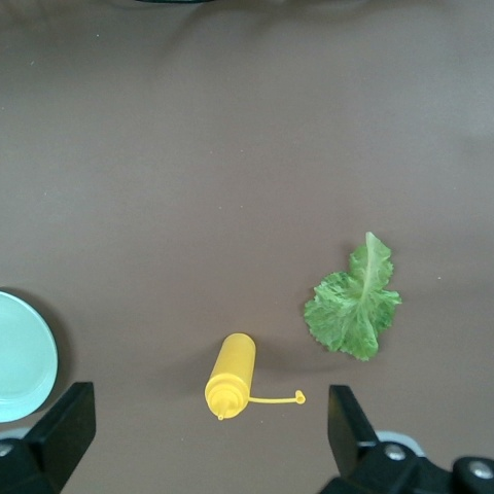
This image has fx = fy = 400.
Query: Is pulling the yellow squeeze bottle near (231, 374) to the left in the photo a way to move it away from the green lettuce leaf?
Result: yes
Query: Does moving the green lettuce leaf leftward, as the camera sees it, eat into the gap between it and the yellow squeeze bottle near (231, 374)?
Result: yes
